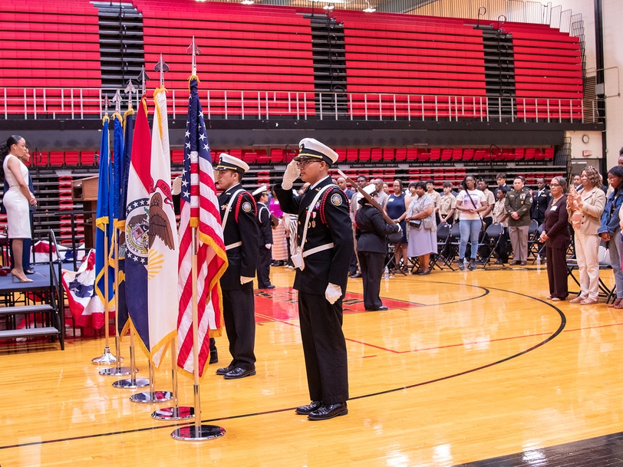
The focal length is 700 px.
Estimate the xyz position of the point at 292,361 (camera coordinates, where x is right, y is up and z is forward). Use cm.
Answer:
(-16, -107, 586)

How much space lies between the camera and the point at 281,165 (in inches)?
706

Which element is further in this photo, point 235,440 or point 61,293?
point 61,293

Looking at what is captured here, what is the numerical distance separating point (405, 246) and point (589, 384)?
791 centimetres

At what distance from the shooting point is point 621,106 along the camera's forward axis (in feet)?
72.2

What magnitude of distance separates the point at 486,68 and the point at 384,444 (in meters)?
20.7

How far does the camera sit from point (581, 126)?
21780 mm

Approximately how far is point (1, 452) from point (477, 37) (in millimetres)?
21343

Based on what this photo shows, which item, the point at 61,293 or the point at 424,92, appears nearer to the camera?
the point at 61,293

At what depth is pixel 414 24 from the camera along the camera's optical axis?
22331 mm

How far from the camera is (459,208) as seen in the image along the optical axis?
489 inches

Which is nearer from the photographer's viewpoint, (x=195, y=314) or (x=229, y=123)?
(x=195, y=314)

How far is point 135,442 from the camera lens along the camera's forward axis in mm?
3853

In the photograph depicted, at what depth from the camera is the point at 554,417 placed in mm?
4069

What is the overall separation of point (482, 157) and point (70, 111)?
11.4 meters

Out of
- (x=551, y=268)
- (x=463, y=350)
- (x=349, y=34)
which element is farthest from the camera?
(x=349, y=34)

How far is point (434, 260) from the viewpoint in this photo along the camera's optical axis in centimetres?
1281

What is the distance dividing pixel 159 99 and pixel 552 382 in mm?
3294

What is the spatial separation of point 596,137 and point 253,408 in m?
20.6

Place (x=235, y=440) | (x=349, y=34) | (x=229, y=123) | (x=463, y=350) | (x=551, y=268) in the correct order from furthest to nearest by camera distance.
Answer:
(x=349, y=34) → (x=229, y=123) → (x=551, y=268) → (x=463, y=350) → (x=235, y=440)

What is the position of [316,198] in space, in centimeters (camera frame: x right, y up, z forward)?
(3, 22, 434)

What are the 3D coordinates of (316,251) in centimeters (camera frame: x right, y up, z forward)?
(3, -11, 434)

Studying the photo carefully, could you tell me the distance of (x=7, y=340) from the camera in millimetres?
7247
